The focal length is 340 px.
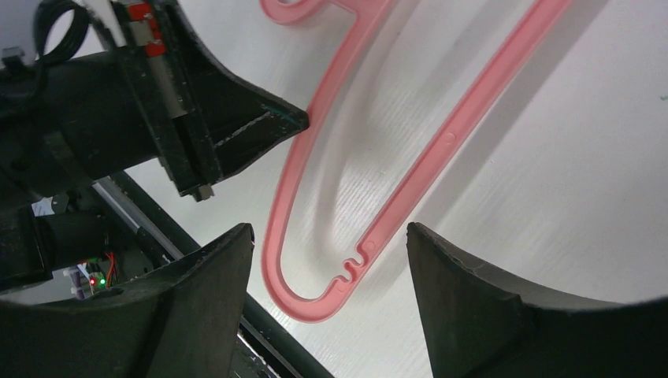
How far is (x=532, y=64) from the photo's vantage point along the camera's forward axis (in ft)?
0.697

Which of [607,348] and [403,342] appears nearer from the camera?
[607,348]

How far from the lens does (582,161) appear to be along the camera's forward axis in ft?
0.677

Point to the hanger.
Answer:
(442, 146)

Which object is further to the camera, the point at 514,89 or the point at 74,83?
the point at 514,89

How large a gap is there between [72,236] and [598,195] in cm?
47.3

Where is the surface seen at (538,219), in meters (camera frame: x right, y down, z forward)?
(0.134, 0.019, 0.219)

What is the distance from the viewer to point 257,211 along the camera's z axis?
0.316 m

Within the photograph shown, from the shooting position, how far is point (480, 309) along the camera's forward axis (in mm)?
76

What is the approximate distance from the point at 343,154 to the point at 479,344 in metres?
0.209

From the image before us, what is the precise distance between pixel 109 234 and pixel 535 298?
1.474ft

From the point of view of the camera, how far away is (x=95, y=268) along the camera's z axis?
0.424m

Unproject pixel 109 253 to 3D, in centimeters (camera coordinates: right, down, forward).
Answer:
(-26.5, 7.5, 40.1)

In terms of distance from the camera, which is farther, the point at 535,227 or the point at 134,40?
the point at 535,227

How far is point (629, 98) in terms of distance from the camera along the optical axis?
0.194 meters

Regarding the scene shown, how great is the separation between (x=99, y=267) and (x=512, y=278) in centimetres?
47.8

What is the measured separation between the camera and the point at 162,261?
0.374 meters

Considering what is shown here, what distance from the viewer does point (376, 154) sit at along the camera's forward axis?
262mm
